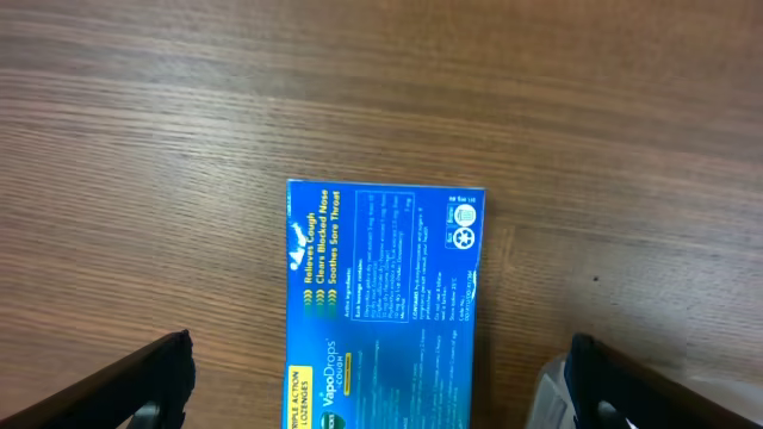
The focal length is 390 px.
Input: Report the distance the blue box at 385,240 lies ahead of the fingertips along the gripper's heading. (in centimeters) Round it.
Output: 7
